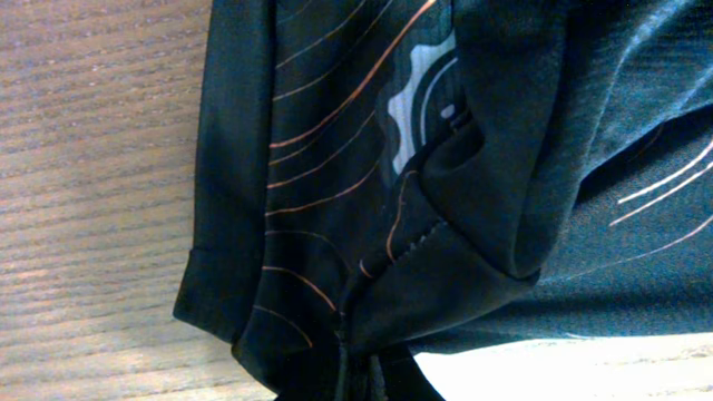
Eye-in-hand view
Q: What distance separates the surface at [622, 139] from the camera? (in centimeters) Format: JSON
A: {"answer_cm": 8.6}
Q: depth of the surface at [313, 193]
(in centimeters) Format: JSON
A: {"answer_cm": 9.2}
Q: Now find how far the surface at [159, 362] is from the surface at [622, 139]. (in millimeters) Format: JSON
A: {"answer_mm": 135}
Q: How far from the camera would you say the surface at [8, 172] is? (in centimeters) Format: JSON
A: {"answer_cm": 9.4}
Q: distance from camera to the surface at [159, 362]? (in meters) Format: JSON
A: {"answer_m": 0.101}
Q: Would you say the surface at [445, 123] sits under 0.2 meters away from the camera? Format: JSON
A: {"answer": true}
